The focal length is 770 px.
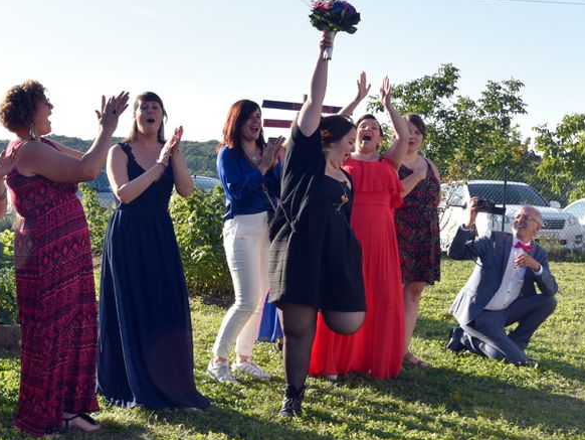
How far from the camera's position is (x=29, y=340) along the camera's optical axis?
4535 millimetres

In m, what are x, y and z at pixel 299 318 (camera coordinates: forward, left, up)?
(4.87, -0.04, -0.63)

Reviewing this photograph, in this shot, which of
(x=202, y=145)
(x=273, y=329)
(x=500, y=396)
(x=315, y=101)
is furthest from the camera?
(x=202, y=145)

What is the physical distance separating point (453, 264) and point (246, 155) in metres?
9.10

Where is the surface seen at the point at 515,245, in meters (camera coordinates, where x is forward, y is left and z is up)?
(6.74, -1.95, -0.22)

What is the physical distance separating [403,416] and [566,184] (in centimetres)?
1725

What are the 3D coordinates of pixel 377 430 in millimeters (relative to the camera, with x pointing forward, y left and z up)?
(4890, -541, -1339)

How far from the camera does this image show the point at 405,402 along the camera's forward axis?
5562mm

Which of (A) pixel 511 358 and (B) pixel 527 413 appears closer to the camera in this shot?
(B) pixel 527 413

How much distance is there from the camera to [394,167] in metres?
6.12

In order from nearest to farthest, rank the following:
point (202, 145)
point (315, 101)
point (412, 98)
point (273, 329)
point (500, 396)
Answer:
point (315, 101)
point (500, 396)
point (273, 329)
point (412, 98)
point (202, 145)

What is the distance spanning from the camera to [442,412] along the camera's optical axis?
5.36 meters

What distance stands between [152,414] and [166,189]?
57.7 inches

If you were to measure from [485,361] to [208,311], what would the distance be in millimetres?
3517

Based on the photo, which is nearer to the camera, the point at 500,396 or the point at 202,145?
the point at 500,396

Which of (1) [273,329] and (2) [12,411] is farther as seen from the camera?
(1) [273,329]

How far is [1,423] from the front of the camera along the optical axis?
478cm

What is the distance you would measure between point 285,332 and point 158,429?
99cm

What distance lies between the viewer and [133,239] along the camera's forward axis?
505 cm

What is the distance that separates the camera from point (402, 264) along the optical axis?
651 cm

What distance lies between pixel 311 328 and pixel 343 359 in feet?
4.26

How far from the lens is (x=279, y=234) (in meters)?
5.01

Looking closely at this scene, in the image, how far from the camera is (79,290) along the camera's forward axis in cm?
459
